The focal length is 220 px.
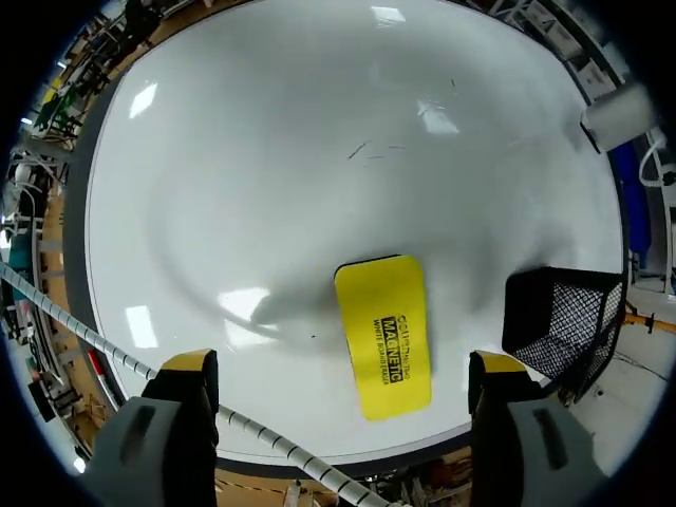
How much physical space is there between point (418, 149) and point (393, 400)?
17.6cm

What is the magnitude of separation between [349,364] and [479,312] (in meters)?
0.109

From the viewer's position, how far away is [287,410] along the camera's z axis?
0.149 meters

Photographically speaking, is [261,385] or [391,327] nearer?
[391,327]

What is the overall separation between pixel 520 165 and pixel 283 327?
0.814ft

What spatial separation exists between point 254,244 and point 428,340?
0.468 feet

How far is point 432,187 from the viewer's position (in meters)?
0.145

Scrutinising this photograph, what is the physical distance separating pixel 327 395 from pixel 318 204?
142 millimetres

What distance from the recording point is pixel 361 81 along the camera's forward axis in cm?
14.0

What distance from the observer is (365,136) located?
14.2 centimetres

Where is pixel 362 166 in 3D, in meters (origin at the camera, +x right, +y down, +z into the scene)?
(0.013, -0.063, 0.143)

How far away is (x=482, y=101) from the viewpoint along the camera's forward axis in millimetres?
143

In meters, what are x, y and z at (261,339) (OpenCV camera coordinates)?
(-0.059, 0.058, 0.146)

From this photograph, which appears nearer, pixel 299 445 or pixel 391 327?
pixel 391 327

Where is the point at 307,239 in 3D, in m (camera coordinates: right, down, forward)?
(-0.023, -0.013, 0.144)

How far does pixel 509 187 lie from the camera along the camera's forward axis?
147 mm

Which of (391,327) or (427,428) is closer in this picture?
(391,327)

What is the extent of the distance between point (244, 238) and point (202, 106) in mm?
138

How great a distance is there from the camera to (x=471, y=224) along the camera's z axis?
147mm

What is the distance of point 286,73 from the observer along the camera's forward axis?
13.7cm

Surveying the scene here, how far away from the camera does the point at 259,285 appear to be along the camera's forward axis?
0.144m
